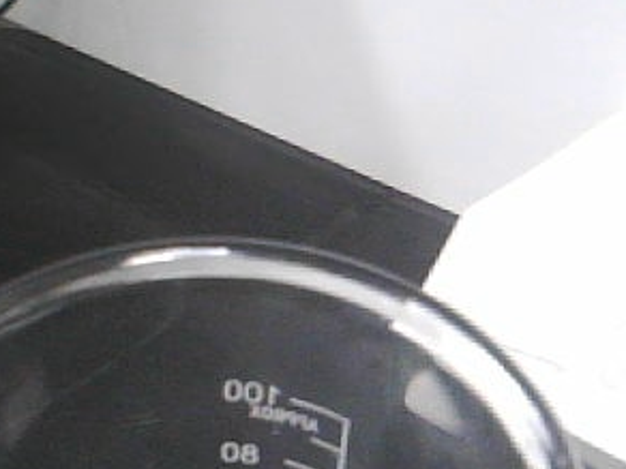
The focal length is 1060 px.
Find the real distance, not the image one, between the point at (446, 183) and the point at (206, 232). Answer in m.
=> Somewhere around 0.190 m.
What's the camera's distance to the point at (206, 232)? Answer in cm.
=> About 74.3 cm from the camera.
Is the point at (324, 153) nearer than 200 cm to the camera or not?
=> Yes
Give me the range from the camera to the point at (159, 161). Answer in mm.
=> Approximately 839 mm.
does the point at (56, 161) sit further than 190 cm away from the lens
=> No
